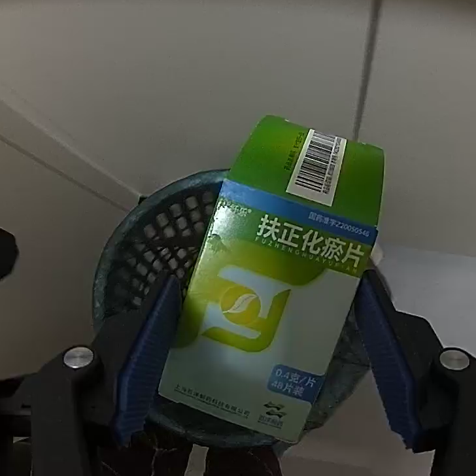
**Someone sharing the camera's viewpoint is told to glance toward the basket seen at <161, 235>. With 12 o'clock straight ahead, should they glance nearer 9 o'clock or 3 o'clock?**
9 o'clock.

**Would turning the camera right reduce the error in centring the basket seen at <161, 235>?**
No.

